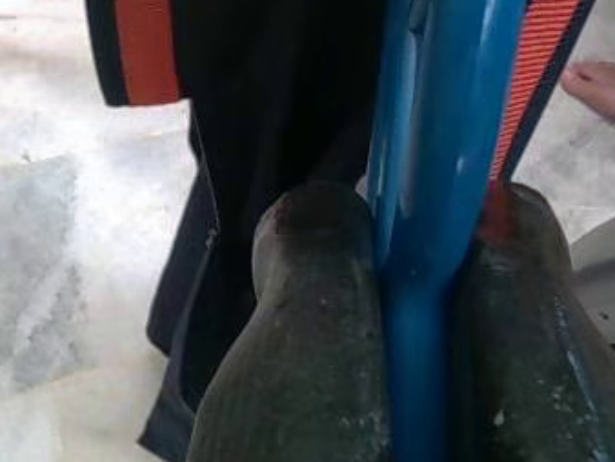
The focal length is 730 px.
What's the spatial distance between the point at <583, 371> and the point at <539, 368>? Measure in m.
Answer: 0.004 m
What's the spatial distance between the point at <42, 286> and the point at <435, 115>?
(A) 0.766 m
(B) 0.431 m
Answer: A
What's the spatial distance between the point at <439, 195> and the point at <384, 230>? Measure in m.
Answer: 0.009 m
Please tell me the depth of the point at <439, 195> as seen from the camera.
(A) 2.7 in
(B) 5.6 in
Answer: A
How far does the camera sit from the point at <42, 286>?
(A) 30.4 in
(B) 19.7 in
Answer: A
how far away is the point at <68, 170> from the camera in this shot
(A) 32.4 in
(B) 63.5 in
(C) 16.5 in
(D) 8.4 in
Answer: A
